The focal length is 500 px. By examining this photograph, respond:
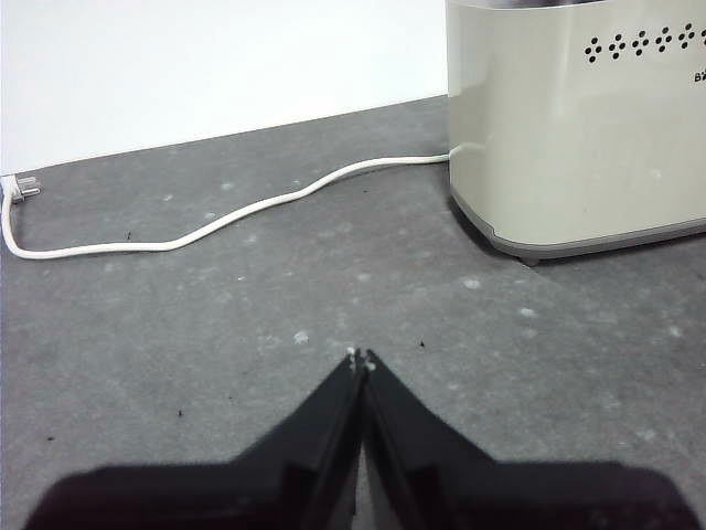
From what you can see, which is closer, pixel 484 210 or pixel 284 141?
pixel 484 210

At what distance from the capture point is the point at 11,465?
0.269 meters

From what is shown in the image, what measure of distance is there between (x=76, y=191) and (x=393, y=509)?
634 millimetres

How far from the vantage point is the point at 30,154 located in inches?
26.60

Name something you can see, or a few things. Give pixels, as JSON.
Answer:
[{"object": "cord", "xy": [222, 221]}]

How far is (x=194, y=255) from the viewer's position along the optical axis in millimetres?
437

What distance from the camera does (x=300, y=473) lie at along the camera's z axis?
64mm

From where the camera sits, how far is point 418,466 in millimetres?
76

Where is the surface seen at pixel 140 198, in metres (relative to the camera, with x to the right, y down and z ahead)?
(-0.246, -0.075, 0.561)

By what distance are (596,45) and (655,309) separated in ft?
0.523

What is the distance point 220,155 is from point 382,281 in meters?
0.376

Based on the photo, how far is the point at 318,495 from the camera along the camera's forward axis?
7.5 centimetres

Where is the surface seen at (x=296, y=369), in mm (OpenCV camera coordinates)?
(-40, 63, 304)

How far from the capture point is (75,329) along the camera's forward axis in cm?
36.6

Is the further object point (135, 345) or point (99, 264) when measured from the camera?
point (99, 264)

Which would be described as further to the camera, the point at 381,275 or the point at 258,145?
the point at 258,145

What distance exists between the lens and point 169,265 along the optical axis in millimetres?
429

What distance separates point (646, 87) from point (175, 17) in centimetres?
56.7
